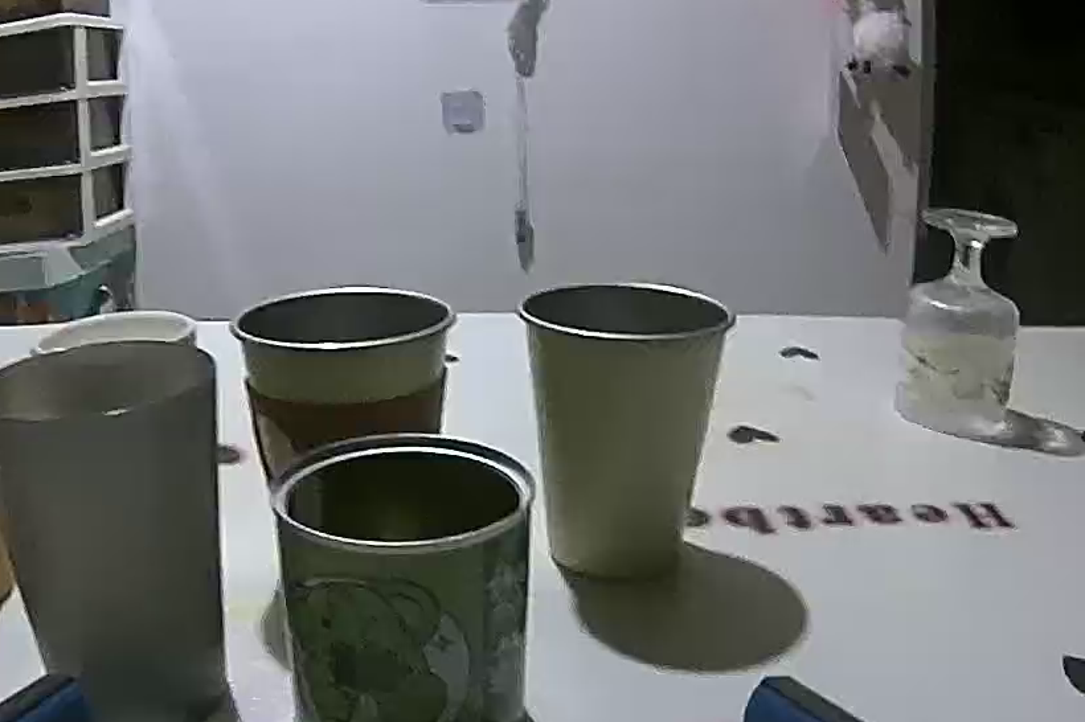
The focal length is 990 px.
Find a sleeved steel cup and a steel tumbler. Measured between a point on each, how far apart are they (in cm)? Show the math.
Sleeved steel cup: pixel (344, 384), depth ≈ 33.0 cm
Steel tumbler: pixel (626, 423), depth ≈ 34.5 cm
Difference across the image ≈ 9.9 cm
Depth difference = 34.5 - 33.0 = 1.5 cm
Total distance = sqrt(difference across the image^2 + depth difference^2) = sqrt(9.9^2 + 1.5^2) = 10.0 cm
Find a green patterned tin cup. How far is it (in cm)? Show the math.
Pixel: (408, 615)
Edges: (285, 612), (528, 612)
Span in the image = 528 - 285 = 243 px
True span ≈ 6.6 cm
Distance = focal length * true span / span in the image = 990 * 6.6 / 243 = 26.9 cm
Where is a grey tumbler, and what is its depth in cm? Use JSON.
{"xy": [103, 536], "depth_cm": 25.9}
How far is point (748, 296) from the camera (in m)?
1.301
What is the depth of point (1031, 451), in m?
0.474
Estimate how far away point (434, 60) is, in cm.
121.6
